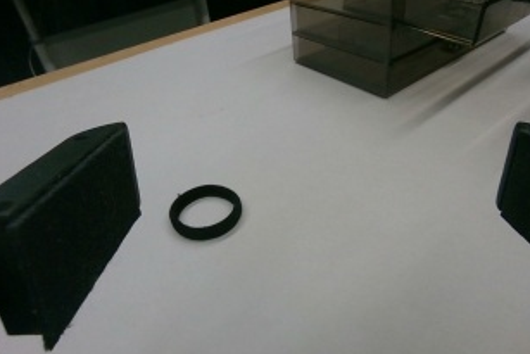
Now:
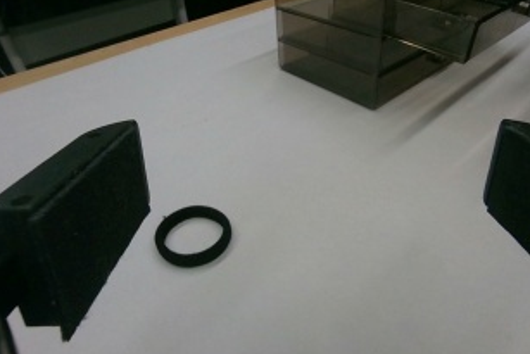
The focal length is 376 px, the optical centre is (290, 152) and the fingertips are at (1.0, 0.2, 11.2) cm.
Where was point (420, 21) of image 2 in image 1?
[430, 9]
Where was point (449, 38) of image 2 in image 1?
[460, 25]
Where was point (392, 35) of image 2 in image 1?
[402, 22]
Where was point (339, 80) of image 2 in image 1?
[352, 70]
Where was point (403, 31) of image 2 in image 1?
[412, 19]
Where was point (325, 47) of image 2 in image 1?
[338, 39]
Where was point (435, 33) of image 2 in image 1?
[446, 20]
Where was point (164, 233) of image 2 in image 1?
[178, 210]
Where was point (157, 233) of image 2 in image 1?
[172, 210]
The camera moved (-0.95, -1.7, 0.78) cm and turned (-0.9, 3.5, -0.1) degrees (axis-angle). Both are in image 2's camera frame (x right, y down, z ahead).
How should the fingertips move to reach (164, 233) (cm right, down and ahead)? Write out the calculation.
Same point in image 1: (178, 210)
Lens distortion: small
Without the rotation = (178, 210) rotated by (0.9, -3.5, 0.1) degrees = (153, 205)
Parallax in y = 205 - 233 = -28 px
Pixels from centre = 205 - 152 = 53 px
Depth = (focal length × move down - pixels from centre × move ahead) / parallax = (376 × (-1.7) - 53 × 0.78) / (-28) = (-639.2 - 41.34) / (-28) = -680.54 / (-28) = 24.3 cm
Right of the camera = (x - centre x) × depth / focal length = (164 - 290) × 24.3 / 376 = -8.1 cm
Down from the camera = (y - centre y) × depth / focal length = (233 - 152) × 24.3 / 376 = 5.2 cm
From the fingertips = (right, down, depth) - fingertips = (-8.1, 5.2, 24.3) - (1.0, 0.2, 11.2) = (-9.1, 5.0, 13.1) cm
If I closed now, would that point be between the fingertips? no
